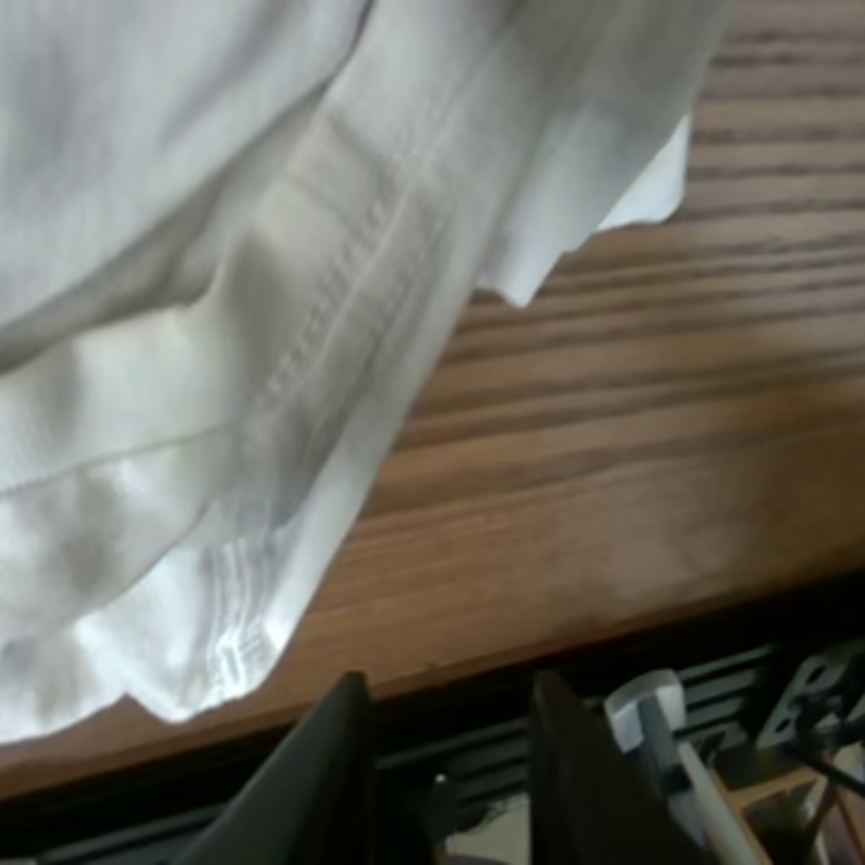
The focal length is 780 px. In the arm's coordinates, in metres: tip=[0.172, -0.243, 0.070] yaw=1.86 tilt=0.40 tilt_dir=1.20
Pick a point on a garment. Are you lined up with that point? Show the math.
Garment: at (97, 229)
Spot straight below the gripper: (321, 344)
Gap right in the image: about -0.032 m
Gap up in the image: about 0.037 m
Image right, in the arm's axes = (cos(yaw), sin(yaw)) = (cos(1.86), sin(1.86)) = (-0.285, 0.958)
Image up, in the arm's axes = (-sin(yaw), cos(yaw)) = (-0.958, -0.285)
Move = gap right * image right + gap up * image up = -0.032 * (-0.285, 0.958) + 0.037 * (-0.958, -0.285) = (-0.026, -0.041) m
Target = tip + move = (0.172, -0.243) + (-0.026, -0.041) = (0.146, -0.284) m
Length of the move = sqrt((-0.026)^2 + (-0.041)^2) = 0.049 m
Lined up (within 0.02 m)? 0.049 >= 0.02, so no
